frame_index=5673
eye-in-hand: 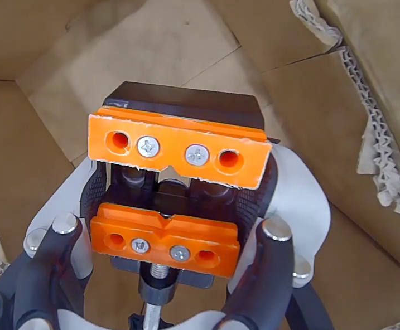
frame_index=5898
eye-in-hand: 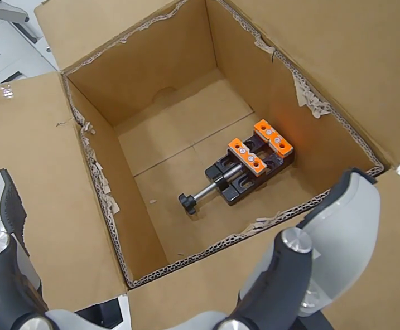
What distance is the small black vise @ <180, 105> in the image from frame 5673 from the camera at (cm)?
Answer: 9.3
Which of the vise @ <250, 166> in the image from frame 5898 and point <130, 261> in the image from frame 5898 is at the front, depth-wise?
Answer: point <130, 261> in the image from frame 5898
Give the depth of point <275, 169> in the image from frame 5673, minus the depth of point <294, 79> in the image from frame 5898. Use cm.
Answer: -18.3
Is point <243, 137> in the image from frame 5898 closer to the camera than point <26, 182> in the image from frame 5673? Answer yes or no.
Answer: no
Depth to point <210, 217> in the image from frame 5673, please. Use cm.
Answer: 10.8
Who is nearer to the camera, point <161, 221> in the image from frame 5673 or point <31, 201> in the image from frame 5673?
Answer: point <161, 221> in the image from frame 5673
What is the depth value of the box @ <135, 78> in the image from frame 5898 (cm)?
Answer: 42.0
